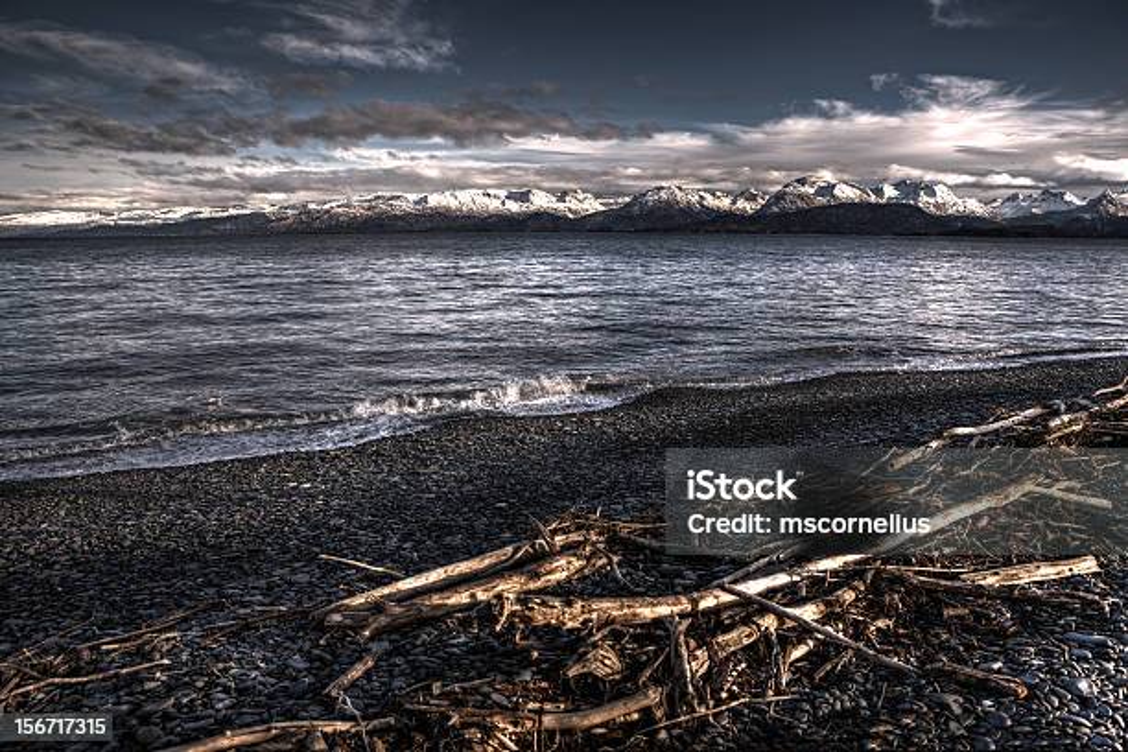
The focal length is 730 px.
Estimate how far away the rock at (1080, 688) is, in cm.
748.8
